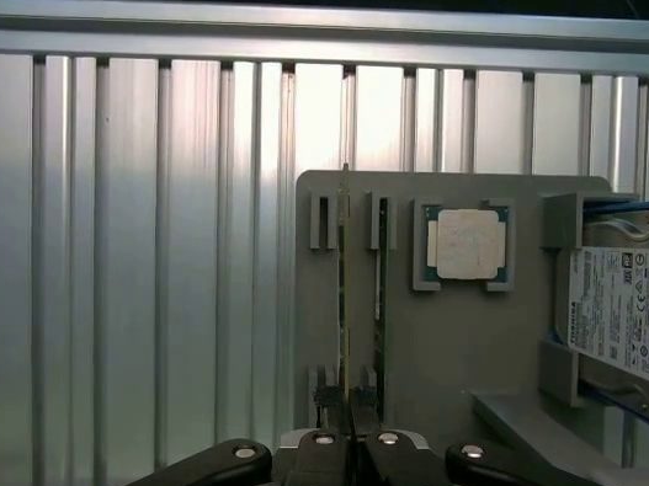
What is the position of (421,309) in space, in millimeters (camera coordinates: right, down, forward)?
(62, 43, 310)

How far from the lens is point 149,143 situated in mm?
313

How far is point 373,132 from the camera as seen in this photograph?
0.321 meters

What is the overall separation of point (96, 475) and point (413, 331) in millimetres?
228

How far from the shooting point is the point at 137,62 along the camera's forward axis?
0.312 m

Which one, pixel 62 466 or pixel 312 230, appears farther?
pixel 62 466

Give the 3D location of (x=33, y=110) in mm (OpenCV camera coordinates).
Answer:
(-188, -86, 310)

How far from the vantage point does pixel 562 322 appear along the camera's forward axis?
30.0cm

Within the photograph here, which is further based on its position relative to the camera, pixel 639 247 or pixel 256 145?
pixel 256 145

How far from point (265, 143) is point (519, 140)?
0.168 m

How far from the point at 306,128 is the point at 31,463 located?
284mm

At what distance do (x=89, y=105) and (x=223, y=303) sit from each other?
155 millimetres

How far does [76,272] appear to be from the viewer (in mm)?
311

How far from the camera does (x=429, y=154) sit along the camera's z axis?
0.322m

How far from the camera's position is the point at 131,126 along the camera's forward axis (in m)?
0.313

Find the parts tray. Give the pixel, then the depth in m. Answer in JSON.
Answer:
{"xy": [443, 357], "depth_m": 0.312}

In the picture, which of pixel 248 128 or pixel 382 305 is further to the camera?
pixel 248 128

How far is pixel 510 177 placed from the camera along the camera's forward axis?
0.315m
